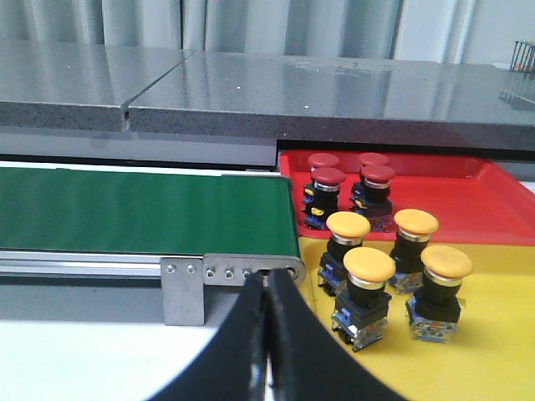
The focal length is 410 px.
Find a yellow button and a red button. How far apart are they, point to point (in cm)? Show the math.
Yellow button: at (369, 263), depth ≈ 31.3 cm
Red button: at (328, 175), depth ≈ 45.2 cm
Offset across the image ≈ 7.2 cm
Depth offset = 45.2 − 31.3 = 13.9 cm
Distance = √(offset across the image² + depth offset²) = √(7.2² + 13.9²) = 15.7 cm
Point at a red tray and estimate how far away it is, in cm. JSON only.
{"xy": [480, 205], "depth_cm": 56.9}
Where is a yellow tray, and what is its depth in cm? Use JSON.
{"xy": [487, 363], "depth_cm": 32.4}
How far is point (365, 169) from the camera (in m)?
0.478
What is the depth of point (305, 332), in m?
0.081
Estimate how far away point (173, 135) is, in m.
0.622
